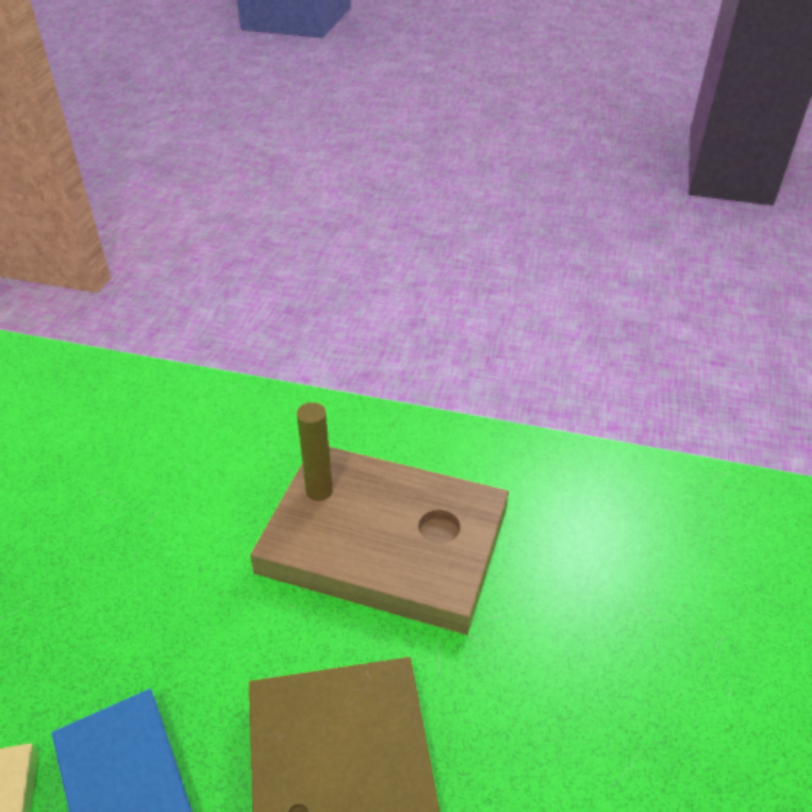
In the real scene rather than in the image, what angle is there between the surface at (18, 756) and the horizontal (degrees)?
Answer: 0 degrees.
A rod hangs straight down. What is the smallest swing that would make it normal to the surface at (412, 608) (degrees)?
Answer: 89 degrees.
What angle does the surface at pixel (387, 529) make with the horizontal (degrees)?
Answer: 0 degrees.
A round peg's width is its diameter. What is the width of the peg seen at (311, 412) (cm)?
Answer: 1.5 cm.
